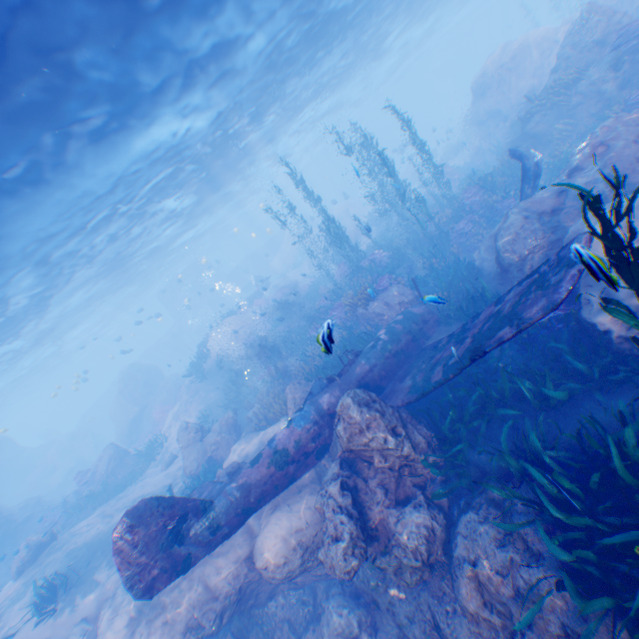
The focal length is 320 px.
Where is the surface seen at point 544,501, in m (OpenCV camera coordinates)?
(3.09, 2.50, 4.39)

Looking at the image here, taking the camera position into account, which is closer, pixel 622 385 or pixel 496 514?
pixel 496 514

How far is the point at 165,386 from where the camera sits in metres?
28.5

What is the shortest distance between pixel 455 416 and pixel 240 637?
8.77m

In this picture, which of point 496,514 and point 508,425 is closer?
point 496,514

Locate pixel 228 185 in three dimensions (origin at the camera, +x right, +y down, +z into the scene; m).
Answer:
(-9.20, -13.53, 32.19)

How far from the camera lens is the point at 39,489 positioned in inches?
1172

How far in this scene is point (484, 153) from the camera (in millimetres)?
25125

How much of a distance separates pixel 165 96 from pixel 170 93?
0.81ft

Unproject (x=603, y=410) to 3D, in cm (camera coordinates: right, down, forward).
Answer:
(486, 156, 546)

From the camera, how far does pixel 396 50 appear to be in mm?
36375

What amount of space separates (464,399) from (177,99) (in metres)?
15.8

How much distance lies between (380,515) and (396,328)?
222 inches

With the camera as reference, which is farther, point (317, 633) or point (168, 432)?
point (168, 432)

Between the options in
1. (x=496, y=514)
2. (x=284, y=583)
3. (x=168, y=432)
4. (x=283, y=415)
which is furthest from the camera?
(x=168, y=432)

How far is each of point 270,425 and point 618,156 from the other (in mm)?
13614

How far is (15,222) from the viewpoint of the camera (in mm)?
12578

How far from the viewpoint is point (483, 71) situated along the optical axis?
2292 centimetres

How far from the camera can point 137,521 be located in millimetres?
6699

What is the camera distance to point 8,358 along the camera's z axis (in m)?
27.5

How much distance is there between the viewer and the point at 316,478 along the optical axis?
28.1 ft

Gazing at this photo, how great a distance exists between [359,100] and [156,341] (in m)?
46.2

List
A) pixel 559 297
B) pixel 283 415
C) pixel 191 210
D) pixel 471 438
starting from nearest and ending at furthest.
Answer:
pixel 559 297 < pixel 471 438 < pixel 283 415 < pixel 191 210
